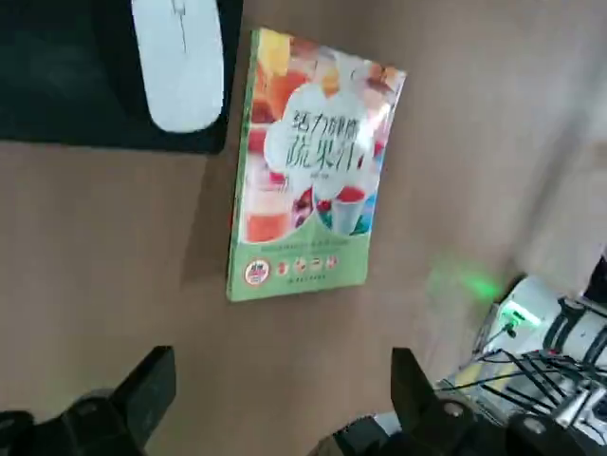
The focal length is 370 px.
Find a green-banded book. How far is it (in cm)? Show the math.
Position in the image: (308, 171)
Endpoints: (300, 292), (329, 48)
Apparent span = √((329 - 300)² + (292 - 48)²) = 246 px
True span ≈ 24.3 cm
Distance = focal length · true span / apparent span = 370 · 24.3 / 246 = 36.5 cm
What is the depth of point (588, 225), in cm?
106.6
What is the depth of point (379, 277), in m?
0.54
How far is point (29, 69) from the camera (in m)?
0.22
